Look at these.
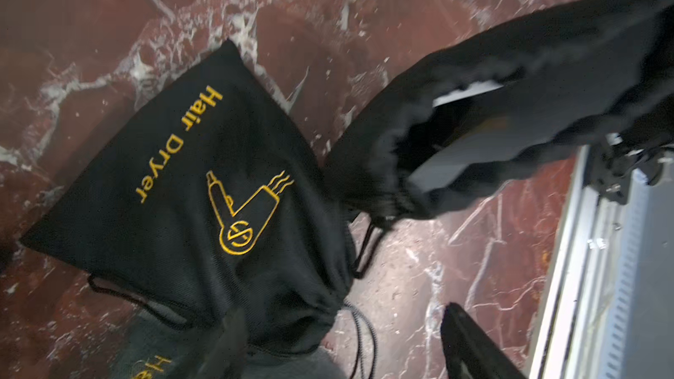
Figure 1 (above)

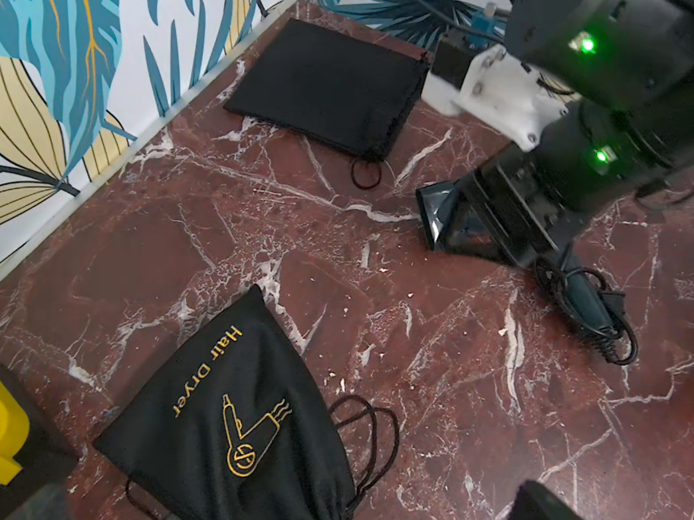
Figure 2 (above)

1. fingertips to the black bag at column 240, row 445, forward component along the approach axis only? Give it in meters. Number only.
0.206
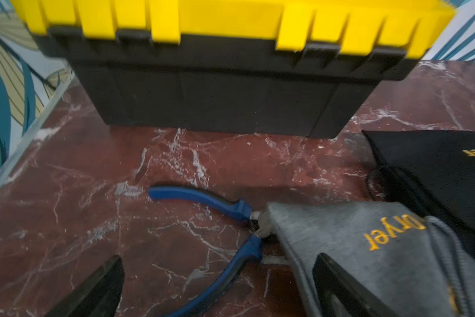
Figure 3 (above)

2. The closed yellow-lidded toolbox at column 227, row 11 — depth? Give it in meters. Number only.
0.147
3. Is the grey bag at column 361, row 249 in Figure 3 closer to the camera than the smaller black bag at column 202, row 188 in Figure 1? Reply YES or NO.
YES
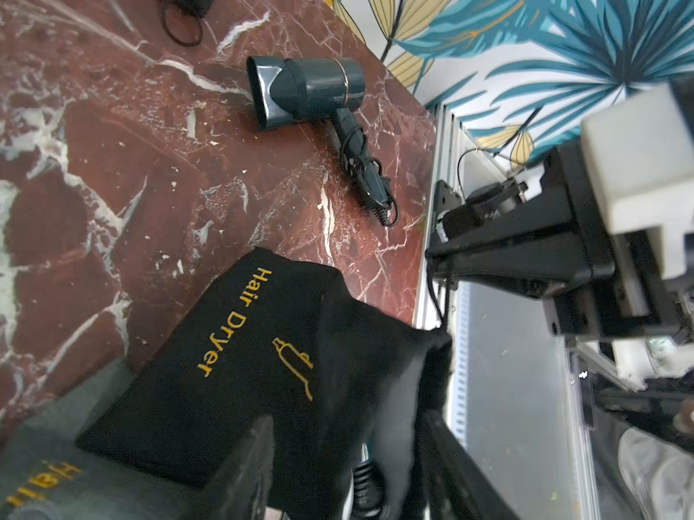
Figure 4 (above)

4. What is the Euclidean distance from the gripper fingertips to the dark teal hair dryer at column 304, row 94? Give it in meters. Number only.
0.344
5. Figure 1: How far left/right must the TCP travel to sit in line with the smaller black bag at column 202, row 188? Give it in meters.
left: 0.099
